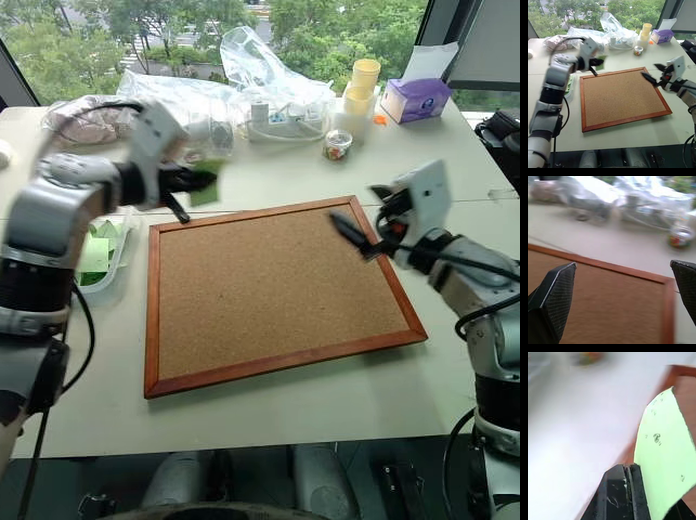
the note seen at column 668, row 459 z distance from camera:
63 mm
the spot at column 675, row 516 z-depth:
63 mm
farther from lens, the spot at column 597, row 362 or the spot at column 664, row 433:
the spot at column 597, row 362
